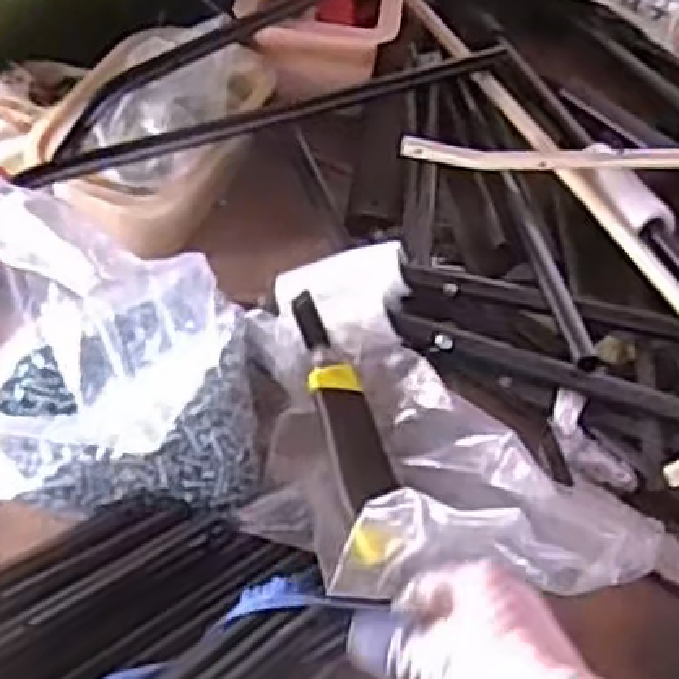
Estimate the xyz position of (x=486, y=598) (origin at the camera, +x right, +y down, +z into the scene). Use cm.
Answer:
(6.9, 12.1, 51.0)

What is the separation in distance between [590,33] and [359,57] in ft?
0.76

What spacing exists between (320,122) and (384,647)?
0.47m

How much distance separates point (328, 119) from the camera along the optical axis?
0.87 m

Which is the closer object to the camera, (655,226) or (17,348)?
(17,348)

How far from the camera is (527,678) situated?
0.48 meters

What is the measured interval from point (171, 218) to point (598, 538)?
374 mm

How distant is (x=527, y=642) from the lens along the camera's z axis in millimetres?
485

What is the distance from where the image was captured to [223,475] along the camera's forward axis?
66.8 centimetres

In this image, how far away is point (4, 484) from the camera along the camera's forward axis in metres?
0.63

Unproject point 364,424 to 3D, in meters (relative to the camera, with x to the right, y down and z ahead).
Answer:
(0.016, 0.054, 0.689)

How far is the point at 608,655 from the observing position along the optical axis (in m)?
0.65

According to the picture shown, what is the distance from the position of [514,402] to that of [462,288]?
0.281ft

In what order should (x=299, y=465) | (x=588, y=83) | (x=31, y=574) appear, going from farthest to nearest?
(x=588, y=83), (x=299, y=465), (x=31, y=574)

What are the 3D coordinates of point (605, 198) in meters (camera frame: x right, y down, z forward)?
(0.200, -0.105, 0.799)

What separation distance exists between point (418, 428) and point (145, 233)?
253 mm

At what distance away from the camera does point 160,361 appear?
0.66 meters

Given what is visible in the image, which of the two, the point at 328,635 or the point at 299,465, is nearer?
the point at 328,635

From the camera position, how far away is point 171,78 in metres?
0.81

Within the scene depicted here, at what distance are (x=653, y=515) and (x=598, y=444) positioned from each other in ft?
0.18

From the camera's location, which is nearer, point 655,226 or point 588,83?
point 655,226

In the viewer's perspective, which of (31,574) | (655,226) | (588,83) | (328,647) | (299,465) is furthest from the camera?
(588,83)

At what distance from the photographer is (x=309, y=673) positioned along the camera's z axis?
0.54 m
